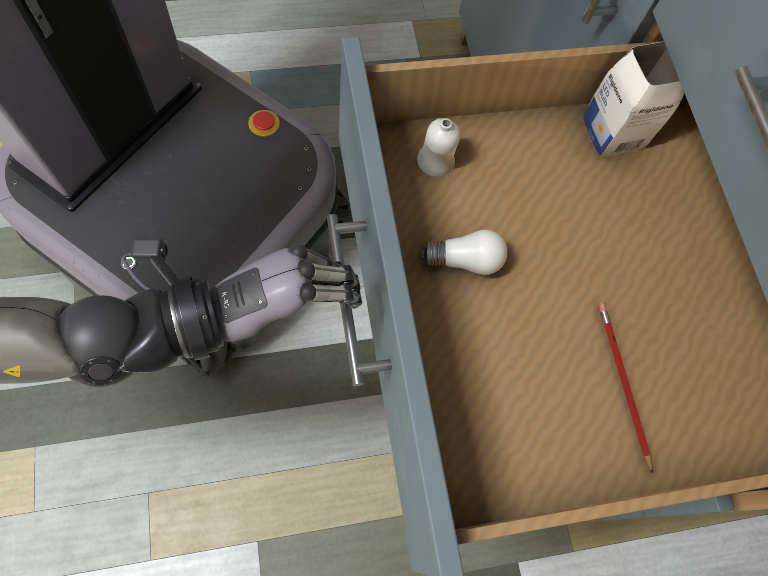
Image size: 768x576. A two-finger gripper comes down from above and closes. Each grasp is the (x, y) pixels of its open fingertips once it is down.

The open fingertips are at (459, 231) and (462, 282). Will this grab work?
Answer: Yes

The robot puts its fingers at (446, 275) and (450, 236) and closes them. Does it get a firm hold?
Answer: Yes

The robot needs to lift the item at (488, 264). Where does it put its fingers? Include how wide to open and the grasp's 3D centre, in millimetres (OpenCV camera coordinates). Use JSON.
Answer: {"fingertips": [[461, 281], [463, 229]], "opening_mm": 59, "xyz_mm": [82, -34, 682]}

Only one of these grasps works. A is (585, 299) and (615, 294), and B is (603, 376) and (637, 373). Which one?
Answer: B

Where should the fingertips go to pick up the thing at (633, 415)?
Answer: [[602, 391], [646, 385]]

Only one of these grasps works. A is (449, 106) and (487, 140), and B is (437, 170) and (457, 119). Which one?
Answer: B

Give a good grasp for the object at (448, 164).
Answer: [[415, 135], [465, 149]]

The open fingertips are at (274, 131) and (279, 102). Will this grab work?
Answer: No

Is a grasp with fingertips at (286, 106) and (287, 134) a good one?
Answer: No

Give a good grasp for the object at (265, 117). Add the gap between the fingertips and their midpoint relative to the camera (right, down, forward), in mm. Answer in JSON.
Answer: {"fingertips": [[246, 125], [282, 121]], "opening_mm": 55, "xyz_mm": [-184, -254, 1008]}

